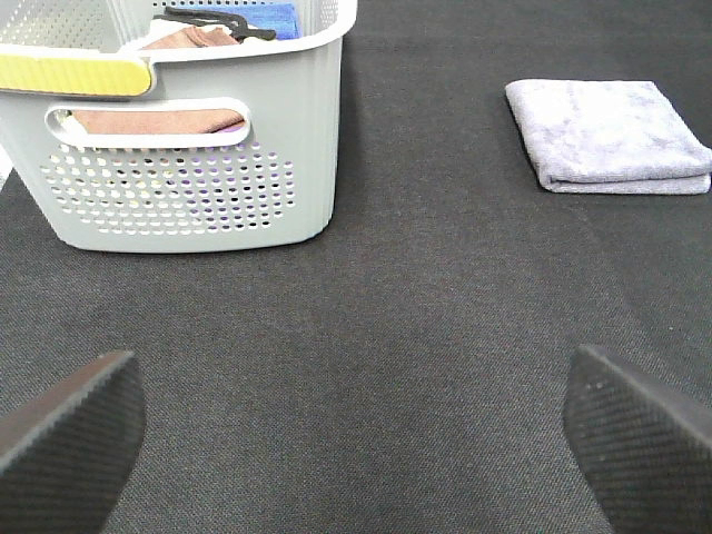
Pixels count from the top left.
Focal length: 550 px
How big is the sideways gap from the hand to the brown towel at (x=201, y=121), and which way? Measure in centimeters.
9.7 cm to the left.
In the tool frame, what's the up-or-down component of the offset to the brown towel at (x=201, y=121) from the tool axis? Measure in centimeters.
1.8 cm up.
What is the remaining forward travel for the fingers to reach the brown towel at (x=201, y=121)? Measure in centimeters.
About 27.0 cm.
